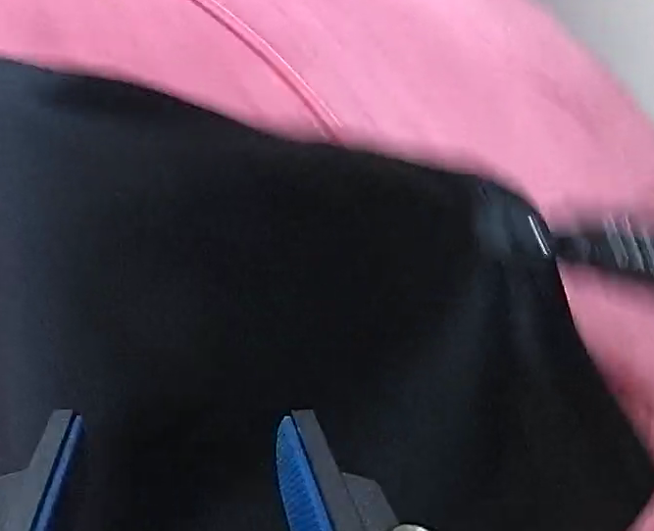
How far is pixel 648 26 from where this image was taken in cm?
186.2

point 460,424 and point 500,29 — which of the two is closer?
point 460,424

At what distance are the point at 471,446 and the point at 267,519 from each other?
0.332 feet

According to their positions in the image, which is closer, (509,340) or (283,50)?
(509,340)

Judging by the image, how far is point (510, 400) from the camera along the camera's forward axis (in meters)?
0.27

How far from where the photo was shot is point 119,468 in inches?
6.24

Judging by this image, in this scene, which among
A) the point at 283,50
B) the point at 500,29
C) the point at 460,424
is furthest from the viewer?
the point at 500,29

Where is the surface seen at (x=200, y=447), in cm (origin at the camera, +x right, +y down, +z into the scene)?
(-3.7, 5.5, 17.6)

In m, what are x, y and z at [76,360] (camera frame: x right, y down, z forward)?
(-0.071, 0.028, 0.163)

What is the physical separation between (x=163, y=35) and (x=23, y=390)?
0.980 feet

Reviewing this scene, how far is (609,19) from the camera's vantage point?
6.372 ft

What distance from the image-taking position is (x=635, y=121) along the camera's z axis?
1.23m

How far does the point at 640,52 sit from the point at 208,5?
6.612ft

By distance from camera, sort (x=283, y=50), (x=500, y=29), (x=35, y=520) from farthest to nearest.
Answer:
(x=500, y=29)
(x=283, y=50)
(x=35, y=520)

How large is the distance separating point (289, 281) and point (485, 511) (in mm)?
128

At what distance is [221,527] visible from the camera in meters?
0.17

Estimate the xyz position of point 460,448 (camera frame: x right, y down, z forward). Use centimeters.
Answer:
(5.7, 7.4, 24.0)

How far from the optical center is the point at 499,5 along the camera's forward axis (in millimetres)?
1072

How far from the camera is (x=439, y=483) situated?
227mm

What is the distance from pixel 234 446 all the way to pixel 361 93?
35.7 cm

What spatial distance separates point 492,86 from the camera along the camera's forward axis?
0.70 m

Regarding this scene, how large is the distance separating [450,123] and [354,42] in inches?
4.55

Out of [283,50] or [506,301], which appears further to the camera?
[283,50]
